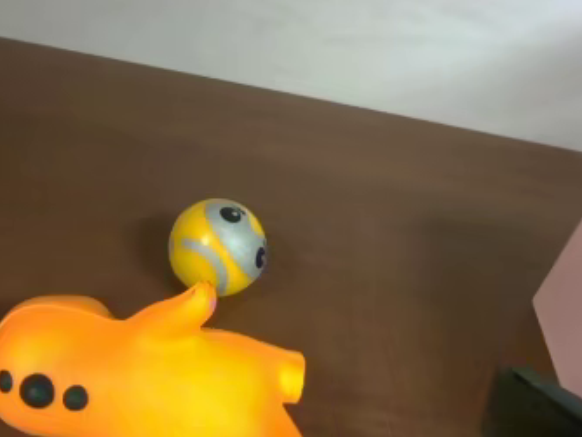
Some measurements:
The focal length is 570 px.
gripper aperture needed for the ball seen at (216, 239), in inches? 2.1
